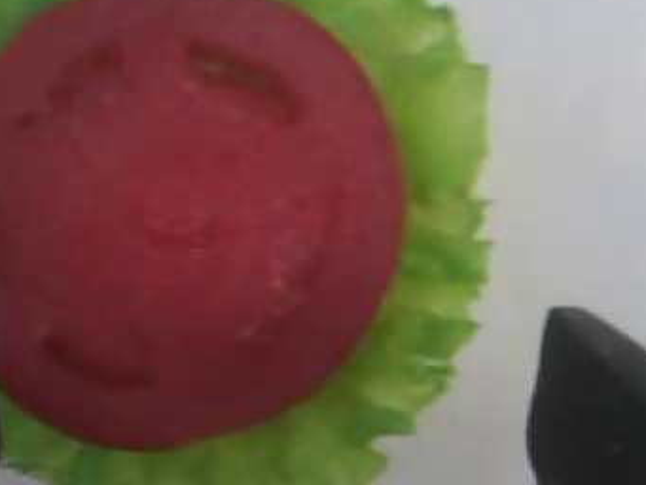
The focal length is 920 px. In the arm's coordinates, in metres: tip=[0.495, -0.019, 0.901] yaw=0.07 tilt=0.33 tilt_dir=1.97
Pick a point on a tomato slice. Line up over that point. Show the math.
Tomato slice: at (161, 205)
Spot straight below the gripper: (288, 319)
Offset right in the image ≈ -0.022 m
Offset up in the image ≈ 0.020 m
Image right, in the arm's axes = (cos(yaw), sin(yaw)) = (cos(0.07), sin(0.07)) = (0.998, 0.070)
Image up, in the arm's axes = (-sin(yaw), cos(yaw)) = (-0.070, 0.998)
Move = offset right × image right + offset up × image up = -0.022 × (0.998, 0.070) + 0.020 × (-0.070, 0.998) = (-0.023, 0.018) m
Goal = tip + move = (0.495, -0.019) + (-0.023, 0.018) = (0.472, -0.001) m
Length of the move = √((-0.023)² + 0.018²) = 0.029 m
Already lined up (within 0.02 m)? 0.029 ≥ 0.02, so no
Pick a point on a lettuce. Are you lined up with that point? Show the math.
Lettuce: at (427, 101)
Spot straight below the gripper: (288, 319)
Offset right in the image ≈ 0.024 m
Offset up in the image ≈ 0.037 m
Image right, in the arm's axes = (cos(yaw), sin(yaw)) = (cos(0.07), sin(0.07)) = (0.998, 0.070)
Image up, in the arm's axes = (-sin(yaw), cos(yaw)) = (-0.070, 0.998)
Move = offset right × image right + offset up × image up = 0.024 × (0.998, 0.070) + 0.037 × (-0.070, 0.998) = (0.021, 0.039) m
Goal = tip + move = (0.495, -0.019) + (0.021, 0.039) = (0.516, 0.020) m
Length of the move = √(0.021² + 0.039²) = 0.044 m
Lined up (within 0.02 m)? 0.044 ≥ 0.02, so no
